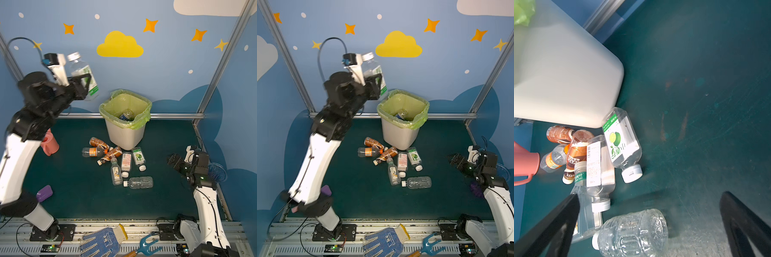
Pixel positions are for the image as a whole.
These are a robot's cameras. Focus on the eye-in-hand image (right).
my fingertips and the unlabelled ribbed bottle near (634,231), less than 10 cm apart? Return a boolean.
False
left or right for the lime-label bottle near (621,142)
Left.
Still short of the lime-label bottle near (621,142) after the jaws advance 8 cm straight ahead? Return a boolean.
True
